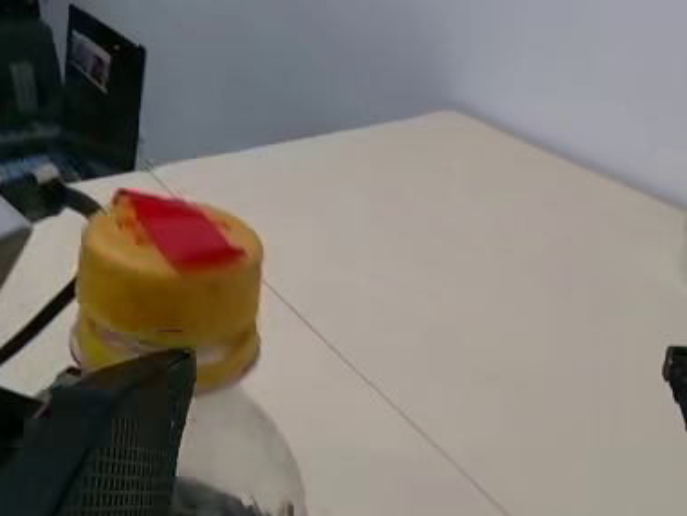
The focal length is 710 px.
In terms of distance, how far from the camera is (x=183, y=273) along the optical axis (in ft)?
0.348

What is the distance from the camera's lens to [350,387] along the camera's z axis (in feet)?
1.349

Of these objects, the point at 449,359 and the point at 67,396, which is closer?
the point at 67,396

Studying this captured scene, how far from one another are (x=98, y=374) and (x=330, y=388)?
0.326 m

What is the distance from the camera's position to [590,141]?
27.29 inches

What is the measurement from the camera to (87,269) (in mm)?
110

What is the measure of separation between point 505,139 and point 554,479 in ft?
1.539

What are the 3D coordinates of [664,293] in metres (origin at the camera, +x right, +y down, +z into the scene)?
(0.233, 0.026, 0.505)

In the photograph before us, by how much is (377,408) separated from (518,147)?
42.8 centimetres

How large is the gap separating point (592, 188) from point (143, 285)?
0.613m

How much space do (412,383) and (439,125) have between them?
433 millimetres

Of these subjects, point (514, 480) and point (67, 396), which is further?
point (514, 480)

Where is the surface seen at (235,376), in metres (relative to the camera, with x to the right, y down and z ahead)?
(-0.018, 0.020, 0.120)

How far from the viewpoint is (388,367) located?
1.394ft

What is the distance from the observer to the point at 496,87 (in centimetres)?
76.4

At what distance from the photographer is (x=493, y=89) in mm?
767

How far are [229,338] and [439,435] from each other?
11.06 inches

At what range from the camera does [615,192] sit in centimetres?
65.2

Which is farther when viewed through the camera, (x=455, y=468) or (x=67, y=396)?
(x=455, y=468)

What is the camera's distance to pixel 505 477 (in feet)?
1.148

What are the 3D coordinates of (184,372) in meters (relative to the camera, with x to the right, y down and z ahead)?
(-0.022, 0.016, 0.097)
